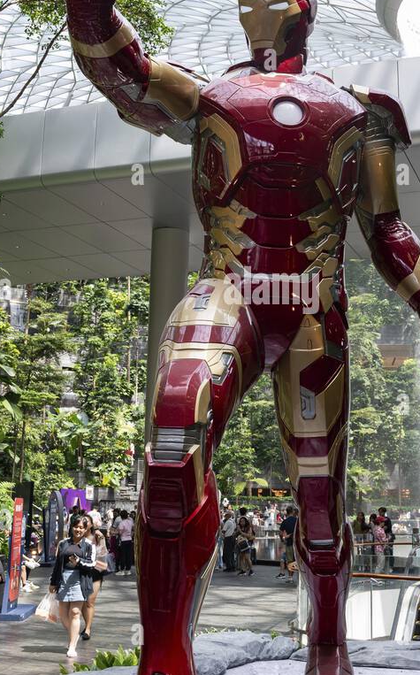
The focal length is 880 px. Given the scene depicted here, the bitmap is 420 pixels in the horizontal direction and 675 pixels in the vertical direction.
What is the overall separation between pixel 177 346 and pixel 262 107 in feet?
3.55

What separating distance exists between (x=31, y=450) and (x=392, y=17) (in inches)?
691

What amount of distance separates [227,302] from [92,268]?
15035 mm

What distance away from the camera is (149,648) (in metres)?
3.07

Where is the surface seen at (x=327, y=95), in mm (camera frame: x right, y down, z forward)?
(508, -1042, 3776)

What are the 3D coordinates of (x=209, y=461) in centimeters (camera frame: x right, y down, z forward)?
(0, 45, 323)

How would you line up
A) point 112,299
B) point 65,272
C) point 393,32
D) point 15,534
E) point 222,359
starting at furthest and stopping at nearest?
point 112,299 > point 393,32 > point 65,272 > point 15,534 > point 222,359

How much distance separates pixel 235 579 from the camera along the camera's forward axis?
1967 centimetres

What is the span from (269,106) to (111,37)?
0.69 m

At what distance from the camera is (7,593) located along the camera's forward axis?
12611mm

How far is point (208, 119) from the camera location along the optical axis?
12.2ft

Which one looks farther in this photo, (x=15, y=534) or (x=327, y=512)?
(x=15, y=534)

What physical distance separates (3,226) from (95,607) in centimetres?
663

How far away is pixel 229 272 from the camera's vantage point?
11.8ft

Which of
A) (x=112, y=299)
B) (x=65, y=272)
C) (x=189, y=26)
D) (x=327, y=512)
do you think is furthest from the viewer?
(x=112, y=299)

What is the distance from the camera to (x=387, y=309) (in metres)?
40.9

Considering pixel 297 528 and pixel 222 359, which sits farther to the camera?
pixel 297 528

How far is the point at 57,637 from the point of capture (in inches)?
415

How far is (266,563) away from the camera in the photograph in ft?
90.1

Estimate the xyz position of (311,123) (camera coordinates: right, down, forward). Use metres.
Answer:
(0.42, -0.89, 3.66)

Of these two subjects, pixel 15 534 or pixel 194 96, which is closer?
pixel 194 96

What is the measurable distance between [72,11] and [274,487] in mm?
40713

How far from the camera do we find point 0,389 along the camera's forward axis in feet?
67.9
